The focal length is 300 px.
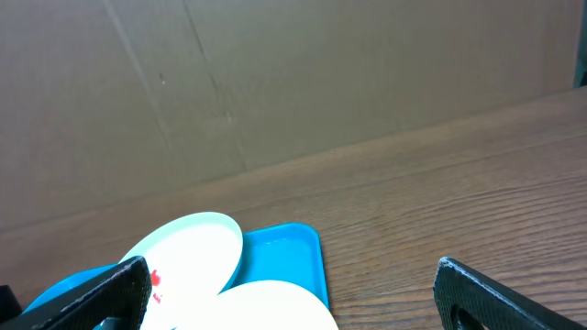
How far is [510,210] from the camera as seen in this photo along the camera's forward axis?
33.4 cm

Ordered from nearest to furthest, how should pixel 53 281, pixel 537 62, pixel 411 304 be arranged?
pixel 411 304, pixel 53 281, pixel 537 62

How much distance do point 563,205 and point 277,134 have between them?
45.7 centimetres

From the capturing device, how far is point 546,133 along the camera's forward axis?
0.449 meters

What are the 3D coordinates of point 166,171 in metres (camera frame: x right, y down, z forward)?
(-0.281, 0.018, 0.671)

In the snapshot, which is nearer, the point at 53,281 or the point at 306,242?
the point at 306,242

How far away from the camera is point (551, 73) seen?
549mm

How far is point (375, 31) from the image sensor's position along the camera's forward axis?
0.535 m

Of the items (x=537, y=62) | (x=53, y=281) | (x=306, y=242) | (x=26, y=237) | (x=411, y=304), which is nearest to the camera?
(x=411, y=304)

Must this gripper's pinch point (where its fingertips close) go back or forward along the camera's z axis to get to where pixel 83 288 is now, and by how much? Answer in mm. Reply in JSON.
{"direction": "back", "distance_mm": 25}

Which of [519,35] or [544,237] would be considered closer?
[544,237]

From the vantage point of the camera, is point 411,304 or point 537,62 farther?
point 537,62

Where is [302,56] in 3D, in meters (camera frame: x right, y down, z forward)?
(0.021, -0.202, 0.558)

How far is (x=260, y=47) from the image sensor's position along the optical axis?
1.823 feet

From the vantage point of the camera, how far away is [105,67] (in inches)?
22.96

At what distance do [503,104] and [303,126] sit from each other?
1.295ft

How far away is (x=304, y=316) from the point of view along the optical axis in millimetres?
255

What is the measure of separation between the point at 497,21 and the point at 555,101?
7.06 inches

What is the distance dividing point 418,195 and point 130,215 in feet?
1.829

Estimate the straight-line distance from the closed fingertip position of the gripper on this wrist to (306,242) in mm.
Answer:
296

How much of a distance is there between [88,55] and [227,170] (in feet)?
1.154

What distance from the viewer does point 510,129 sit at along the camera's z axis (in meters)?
0.489

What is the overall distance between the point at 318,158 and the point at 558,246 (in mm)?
394

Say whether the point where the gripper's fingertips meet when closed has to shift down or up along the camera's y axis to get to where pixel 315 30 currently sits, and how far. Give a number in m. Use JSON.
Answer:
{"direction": "up", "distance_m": 0.277}

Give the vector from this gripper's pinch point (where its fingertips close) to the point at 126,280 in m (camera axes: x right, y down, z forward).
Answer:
(-0.045, -0.002, -0.013)

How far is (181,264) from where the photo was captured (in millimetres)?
402

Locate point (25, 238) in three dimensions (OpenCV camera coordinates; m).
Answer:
(-0.607, 0.171, 0.673)
